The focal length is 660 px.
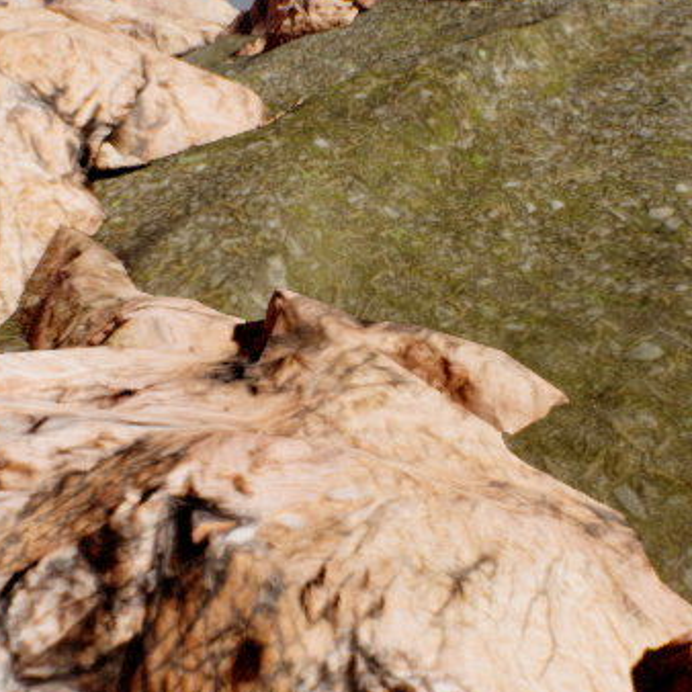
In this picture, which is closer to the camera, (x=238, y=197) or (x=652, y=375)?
(x=652, y=375)

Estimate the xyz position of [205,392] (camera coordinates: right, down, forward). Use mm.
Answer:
(-4184, 1368, 21192)

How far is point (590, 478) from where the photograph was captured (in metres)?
18.3

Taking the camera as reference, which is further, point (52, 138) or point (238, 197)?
point (52, 138)

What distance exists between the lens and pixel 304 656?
366 inches

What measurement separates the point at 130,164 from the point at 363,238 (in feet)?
53.4

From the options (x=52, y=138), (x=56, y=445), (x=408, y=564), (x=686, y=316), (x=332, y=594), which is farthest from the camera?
(x=52, y=138)

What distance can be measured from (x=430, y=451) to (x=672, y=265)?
17801 millimetres

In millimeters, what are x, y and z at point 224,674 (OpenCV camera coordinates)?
(-1607, 4537, 9665)

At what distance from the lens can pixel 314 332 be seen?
23.4 metres

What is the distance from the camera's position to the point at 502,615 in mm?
10149

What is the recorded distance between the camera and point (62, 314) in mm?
28401

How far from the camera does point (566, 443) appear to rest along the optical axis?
19862 mm

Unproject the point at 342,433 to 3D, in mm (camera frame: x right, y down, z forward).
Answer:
(31, 2246, 17517)

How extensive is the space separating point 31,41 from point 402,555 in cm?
3700

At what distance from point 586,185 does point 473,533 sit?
102 feet

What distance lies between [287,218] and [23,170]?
12.7 m

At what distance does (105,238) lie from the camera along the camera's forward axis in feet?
116

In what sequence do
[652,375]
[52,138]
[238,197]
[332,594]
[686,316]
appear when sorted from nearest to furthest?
[332,594], [652,375], [686,316], [238,197], [52,138]

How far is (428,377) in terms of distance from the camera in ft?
72.9

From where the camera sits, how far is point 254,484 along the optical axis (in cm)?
1191

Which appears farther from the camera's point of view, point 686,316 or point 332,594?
point 686,316

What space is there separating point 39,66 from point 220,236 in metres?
14.9
